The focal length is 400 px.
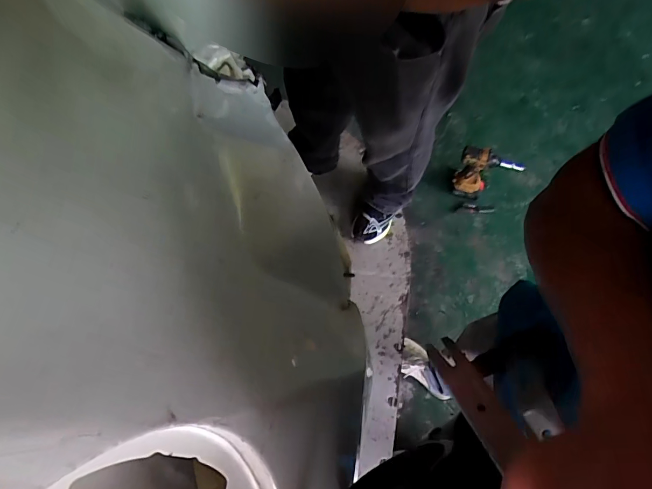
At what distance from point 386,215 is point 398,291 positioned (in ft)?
0.80

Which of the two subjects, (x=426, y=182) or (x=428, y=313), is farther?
(x=426, y=182)

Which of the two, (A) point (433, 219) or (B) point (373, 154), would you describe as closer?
(B) point (373, 154)

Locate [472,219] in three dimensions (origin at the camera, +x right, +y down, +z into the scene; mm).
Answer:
(561, -93, 1487)

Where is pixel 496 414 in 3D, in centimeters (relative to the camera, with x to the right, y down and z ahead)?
(9.4, 9.4, 21.4)

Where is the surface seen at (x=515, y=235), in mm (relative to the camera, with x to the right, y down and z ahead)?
(721, -34, 1467)

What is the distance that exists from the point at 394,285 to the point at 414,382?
33.5 cm

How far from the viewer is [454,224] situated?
149.8 cm

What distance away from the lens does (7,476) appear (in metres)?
0.11

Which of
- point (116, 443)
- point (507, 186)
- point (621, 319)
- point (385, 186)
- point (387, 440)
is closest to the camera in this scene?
point (116, 443)

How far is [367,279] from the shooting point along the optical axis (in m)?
1.23

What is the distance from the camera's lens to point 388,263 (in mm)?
1249

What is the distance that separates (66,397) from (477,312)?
1.44m

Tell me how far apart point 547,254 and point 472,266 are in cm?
117.5

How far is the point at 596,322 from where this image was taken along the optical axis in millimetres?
257

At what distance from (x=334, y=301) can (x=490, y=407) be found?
243 mm

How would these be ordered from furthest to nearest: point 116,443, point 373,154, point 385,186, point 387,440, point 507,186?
point 507,186 → point 385,186 → point 387,440 → point 373,154 → point 116,443

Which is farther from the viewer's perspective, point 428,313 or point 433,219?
point 433,219

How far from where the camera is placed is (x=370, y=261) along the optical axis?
4.272 ft

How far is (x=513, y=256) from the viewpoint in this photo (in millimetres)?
1450

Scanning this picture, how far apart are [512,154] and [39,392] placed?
1.81 meters

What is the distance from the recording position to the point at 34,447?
11.6 cm

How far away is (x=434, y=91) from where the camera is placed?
676 mm
